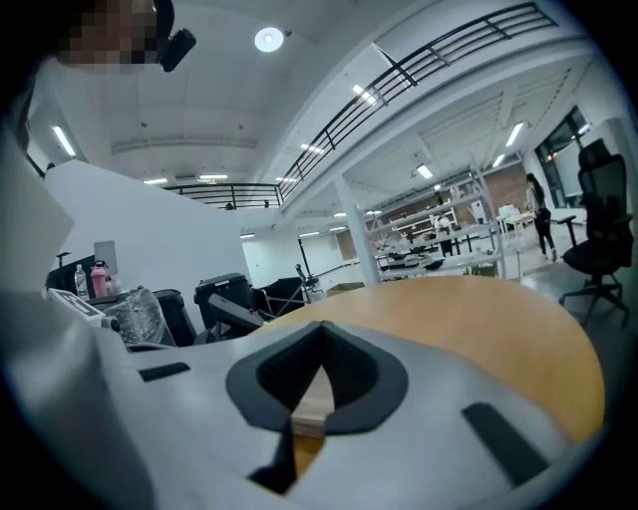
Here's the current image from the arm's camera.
Prompt: Now determine: the point at (367, 178) or the point at (336, 127), which is farther from the camera? Format: JSON
Response: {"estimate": "point at (367, 178)"}

Prompt: When you look at this photo, can you tell me which of the two, the point at (376, 147) or the point at (300, 210), is positioned farther away from the camera that took it? Format: JSON
Response: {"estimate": "point at (300, 210)"}

Prompt: Is the point at (245, 118) more remote from the camera than the point at (337, 187)? Format: JSON
Response: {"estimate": true}

